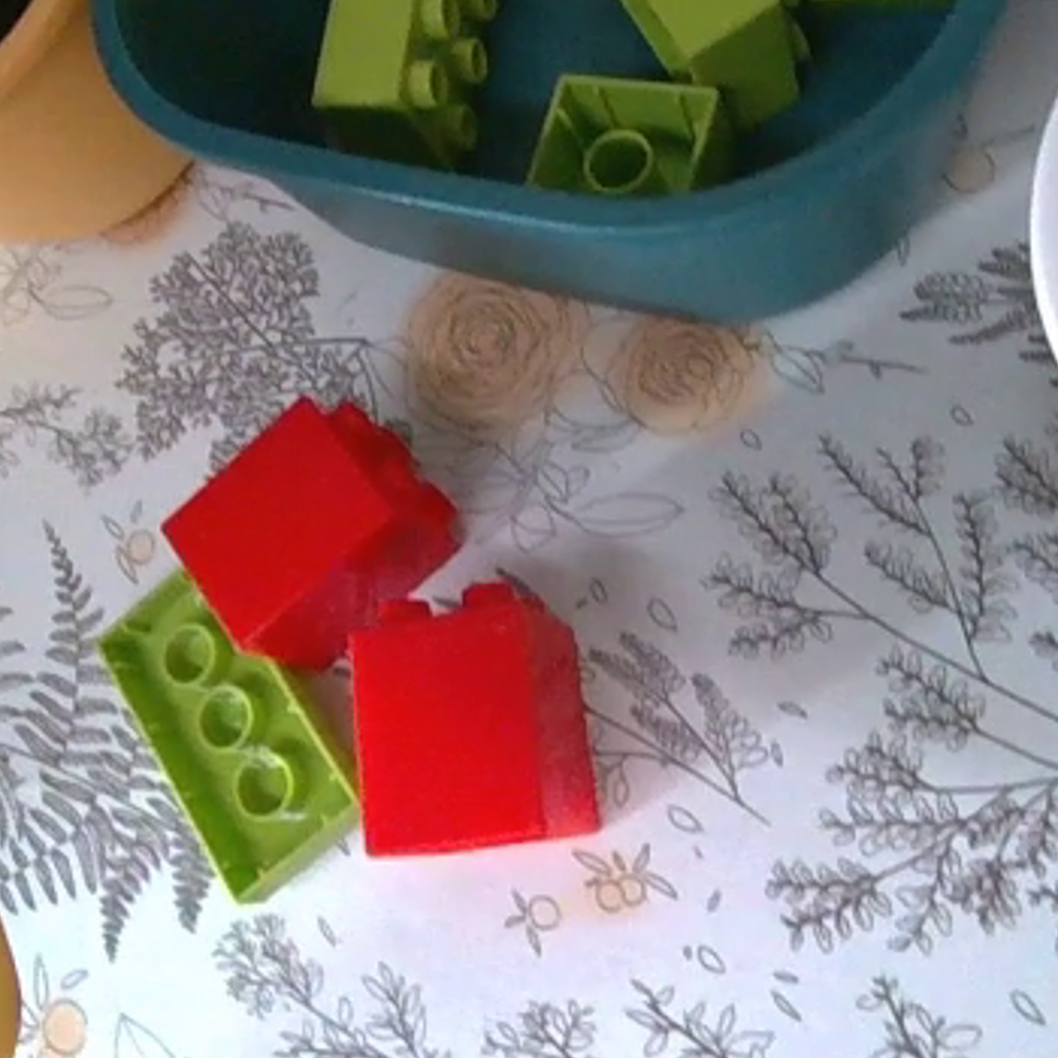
In a horizontally flipped copy of this photo, which side would the lime green lego at (264, 784) be on compared with the lime green brick at (621, 140), right or left?
right
An instruction says 'move ___ from the lime green lego at (264, 784) to reach the lime green brick at (621, 140)' in the camera's view. Which word would make it wrong, left or right?
left
Suppose the wrist-camera picture is spun 180 degrees. Of the lime green brick at (621, 140) or the lime green lego at (264, 784), which ends up closer to the image's top?
the lime green lego
